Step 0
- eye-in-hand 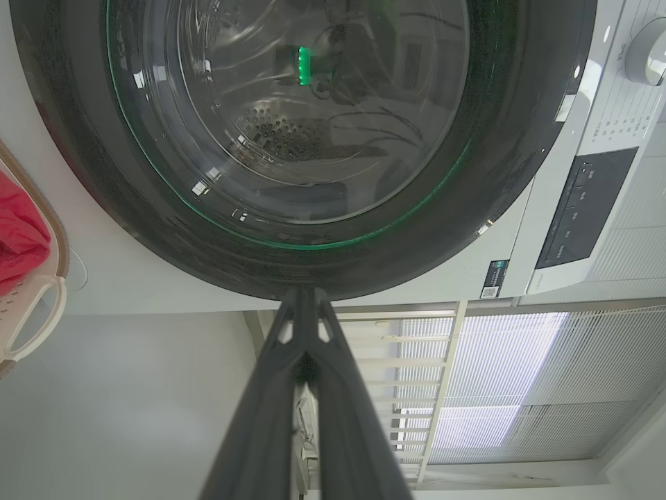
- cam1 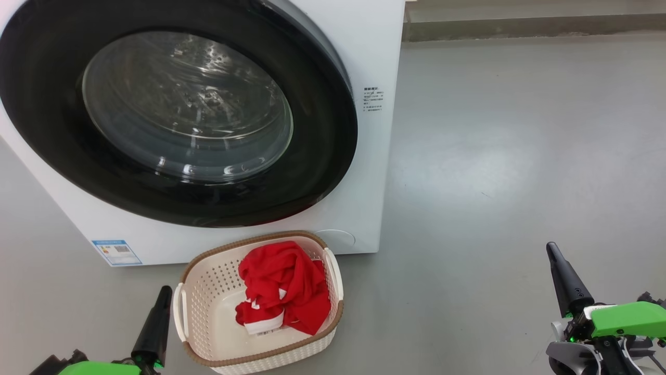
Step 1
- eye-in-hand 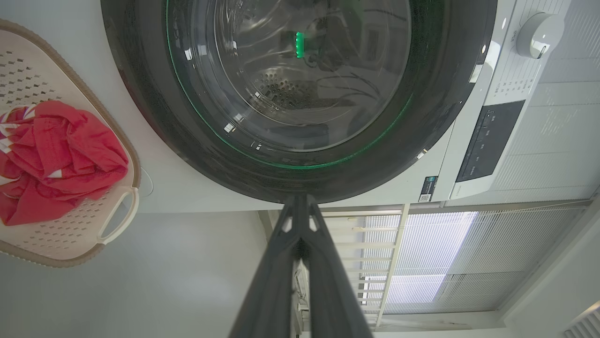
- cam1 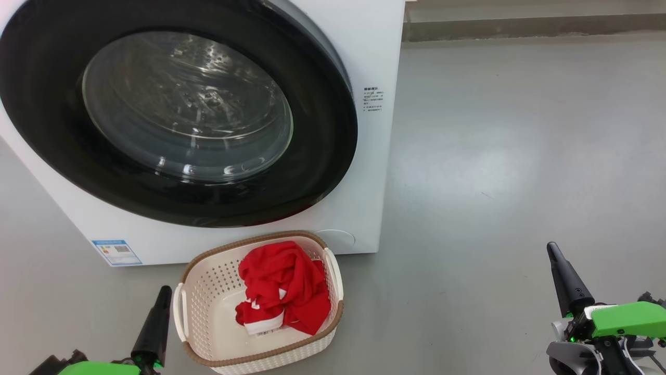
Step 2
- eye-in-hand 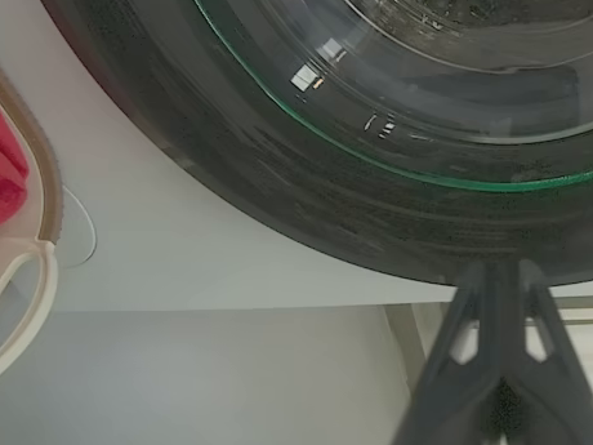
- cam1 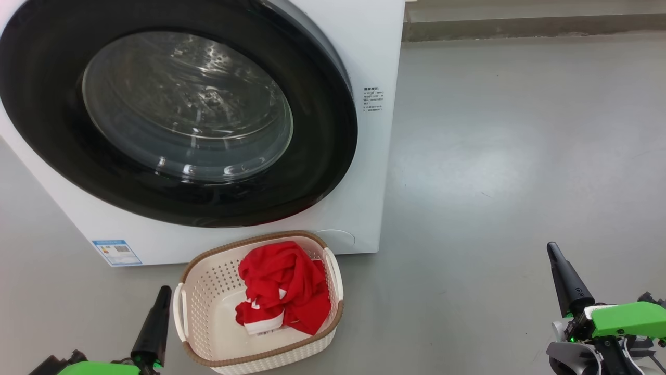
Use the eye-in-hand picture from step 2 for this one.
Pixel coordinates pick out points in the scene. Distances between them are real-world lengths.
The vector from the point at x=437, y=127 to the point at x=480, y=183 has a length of 4.9 cm.
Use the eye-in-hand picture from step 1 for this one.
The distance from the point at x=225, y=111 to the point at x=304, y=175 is 18.5 cm.
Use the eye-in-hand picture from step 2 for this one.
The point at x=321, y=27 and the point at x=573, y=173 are 19.3 cm apart.
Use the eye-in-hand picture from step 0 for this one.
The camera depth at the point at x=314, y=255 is 43.7 cm.
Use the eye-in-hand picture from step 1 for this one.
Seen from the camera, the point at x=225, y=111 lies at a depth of 40.3 cm.
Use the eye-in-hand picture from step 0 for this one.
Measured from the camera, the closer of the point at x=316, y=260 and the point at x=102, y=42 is the point at x=102, y=42.
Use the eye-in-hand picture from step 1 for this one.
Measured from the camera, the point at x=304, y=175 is 44.0 cm away.
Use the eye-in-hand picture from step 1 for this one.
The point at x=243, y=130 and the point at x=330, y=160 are 17.2 cm apart.
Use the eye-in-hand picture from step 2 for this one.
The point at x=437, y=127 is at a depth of 42.7 cm.
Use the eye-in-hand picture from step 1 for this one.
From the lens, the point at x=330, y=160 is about 43.3 cm away.
